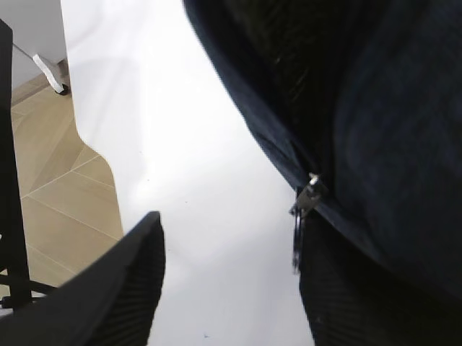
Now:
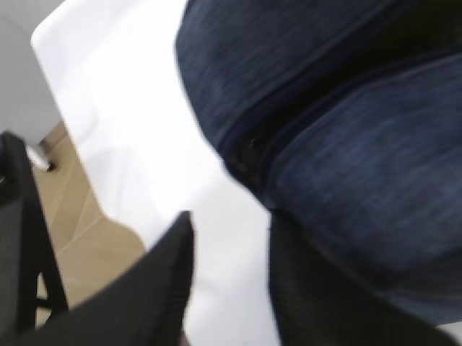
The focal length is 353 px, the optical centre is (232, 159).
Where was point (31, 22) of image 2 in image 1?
out of view
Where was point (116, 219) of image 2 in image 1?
[90, 144]
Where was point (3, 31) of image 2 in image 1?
out of view
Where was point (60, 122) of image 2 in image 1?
hidden
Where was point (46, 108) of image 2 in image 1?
hidden
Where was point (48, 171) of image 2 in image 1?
[61, 94]
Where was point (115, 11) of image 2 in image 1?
out of view
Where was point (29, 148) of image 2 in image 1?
[45, 66]
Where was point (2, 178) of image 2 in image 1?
out of view
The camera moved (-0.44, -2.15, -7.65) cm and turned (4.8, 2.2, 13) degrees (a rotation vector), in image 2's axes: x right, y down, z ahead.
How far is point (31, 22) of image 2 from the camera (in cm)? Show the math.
Match in image 1: out of view, so can't triangulate
Depth by eye ≈ 127.1 cm
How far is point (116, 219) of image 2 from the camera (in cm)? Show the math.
Match in image 1: (90, 144)
Lens distortion: small
With the camera's turn undone = (90, 144) rotated by (-4.8, -2.2, -13) degrees = (77, 208)
Shift in x = 77 - 116 = -39 px
Pixels from centre = 77 - 232 = -155 px
Depth = (focal length * move right - pixels from centre * move ahead) / shift = (353 * (-0.44) - (-155) * (-7.65)) / (-39) = (-155.32 - 1185.75) / (-39) = -1341.07 / (-39) = 34.4 cm
